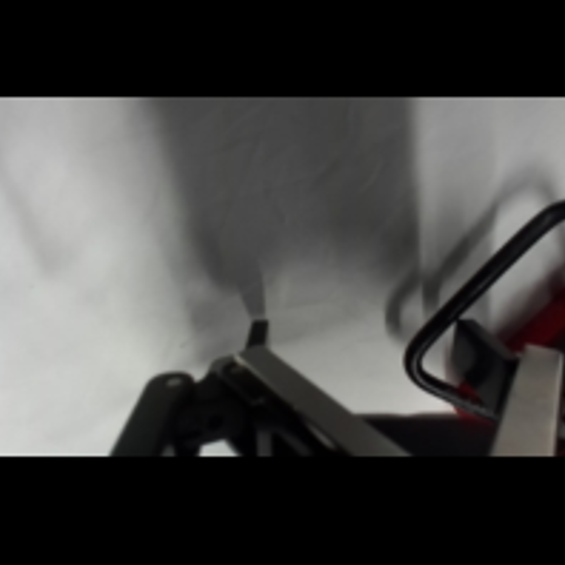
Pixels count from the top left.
Prompt: Note to self: check how much farther point (x=101, y=420) is from the camera than point (x=321, y=169). (Unit: centimetres) Just the number.
Response: 4

Prompt: Is the separation between the looped dark handle @ (x=483, y=283) and the camera under 8 cm?
Response: No.

Prompt: Length of the straight line joining the looped dark handle @ (x=483, y=283) and point (x=321, y=169), in centimetres? Just the number.
Response: 9

Prompt: How far does point (x=201, y=195) lie from the point of view of this shot, in centimetres? Just the number.
Response: 15

Prompt: Quick check: how far is point (x=201, y=195) from point (x=366, y=152), in centimetres? Just the number.
Response: 7

Prompt: So how far away from us is point (x=112, y=218) in this picture, in centimetres? Just the number.
Response: 15

Prompt: From this vantage point, how far off is point (x=107, y=201), in centimetres? Just the number.
Response: 15

